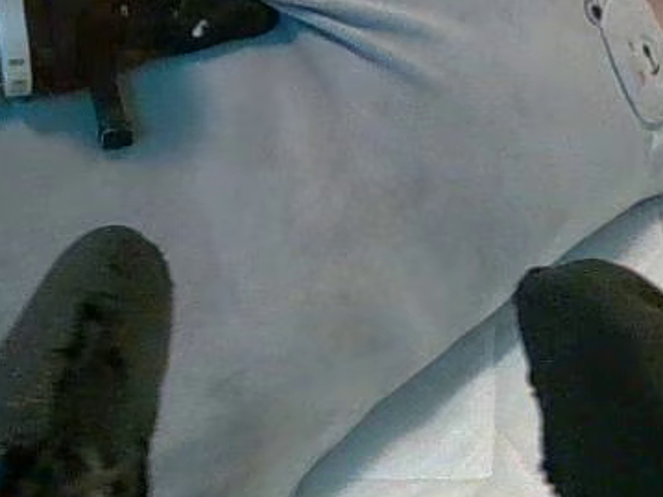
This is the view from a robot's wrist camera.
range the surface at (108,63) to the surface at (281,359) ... 5 inches.
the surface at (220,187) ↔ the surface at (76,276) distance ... 8 inches.
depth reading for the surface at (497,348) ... 15 inches.
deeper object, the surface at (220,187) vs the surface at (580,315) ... The surface at (220,187).
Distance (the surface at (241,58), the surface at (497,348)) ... 8 inches.
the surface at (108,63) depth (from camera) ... 11 inches.
